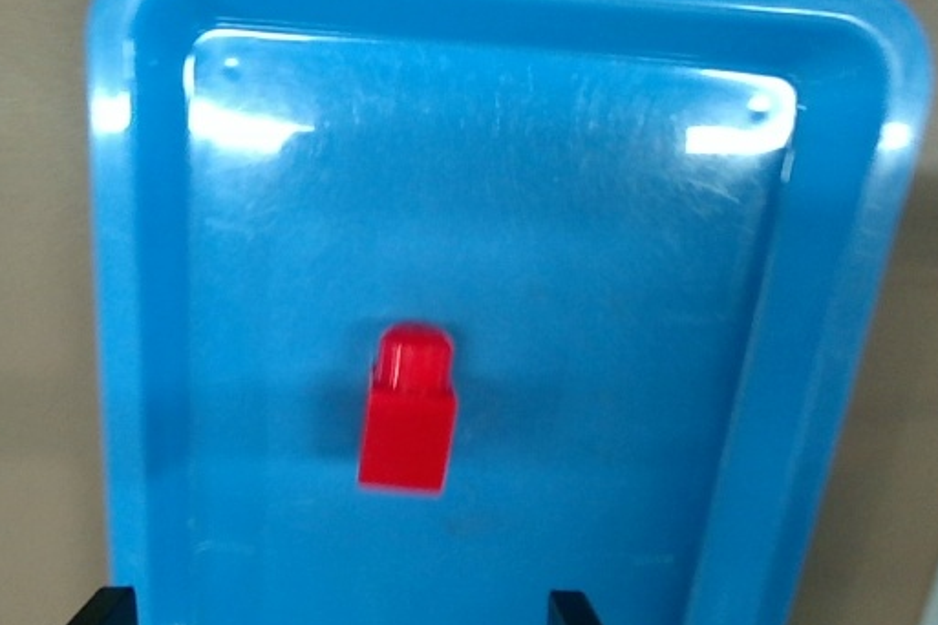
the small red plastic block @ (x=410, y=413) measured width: 0.031 meters
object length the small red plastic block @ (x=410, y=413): 0.059 meters
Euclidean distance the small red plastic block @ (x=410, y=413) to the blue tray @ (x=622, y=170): 0.116 meters
